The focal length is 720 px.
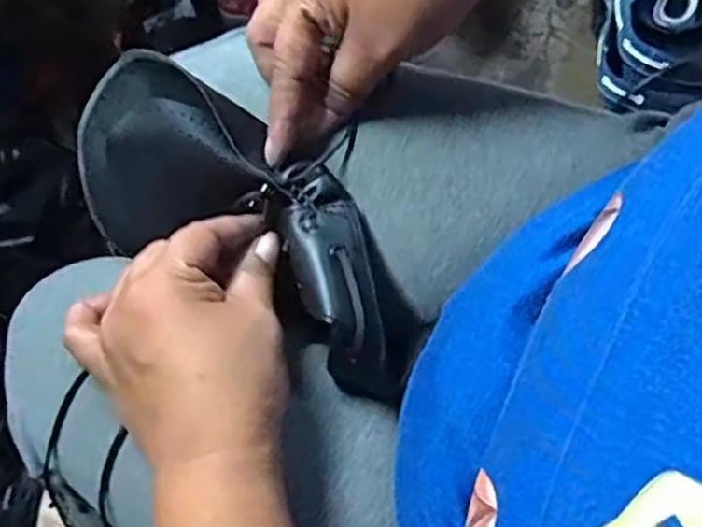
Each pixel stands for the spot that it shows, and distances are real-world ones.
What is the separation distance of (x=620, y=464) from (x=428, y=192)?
0.623 ft

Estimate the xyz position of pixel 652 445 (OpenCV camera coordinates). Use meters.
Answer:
(0.070, 0.042, 0.169)

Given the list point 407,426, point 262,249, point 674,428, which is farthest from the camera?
point 262,249

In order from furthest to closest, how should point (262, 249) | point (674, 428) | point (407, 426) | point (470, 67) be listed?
point (470, 67)
point (262, 249)
point (407, 426)
point (674, 428)

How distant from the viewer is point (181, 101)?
0.34 metres

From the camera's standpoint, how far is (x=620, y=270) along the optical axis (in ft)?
0.70

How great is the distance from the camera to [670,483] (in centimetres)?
16.0

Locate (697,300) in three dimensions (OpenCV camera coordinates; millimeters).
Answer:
(82, 9, 172)

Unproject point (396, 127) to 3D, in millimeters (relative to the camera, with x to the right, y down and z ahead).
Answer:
(22, -65, 348)

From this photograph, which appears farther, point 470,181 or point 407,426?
point 470,181

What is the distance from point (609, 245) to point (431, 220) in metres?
0.12

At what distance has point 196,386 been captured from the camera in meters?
0.28

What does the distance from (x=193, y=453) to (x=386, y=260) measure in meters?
0.14

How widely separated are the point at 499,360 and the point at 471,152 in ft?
0.37

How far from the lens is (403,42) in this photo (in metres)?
0.31

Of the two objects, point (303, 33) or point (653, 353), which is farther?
point (303, 33)

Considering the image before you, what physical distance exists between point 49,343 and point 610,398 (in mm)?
272

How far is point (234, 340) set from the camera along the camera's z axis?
28.6cm

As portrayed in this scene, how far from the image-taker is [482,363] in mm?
280

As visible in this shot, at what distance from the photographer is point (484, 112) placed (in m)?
0.35

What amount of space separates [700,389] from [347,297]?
6.90 inches

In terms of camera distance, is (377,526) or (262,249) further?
(262,249)

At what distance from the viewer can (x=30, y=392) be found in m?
0.36
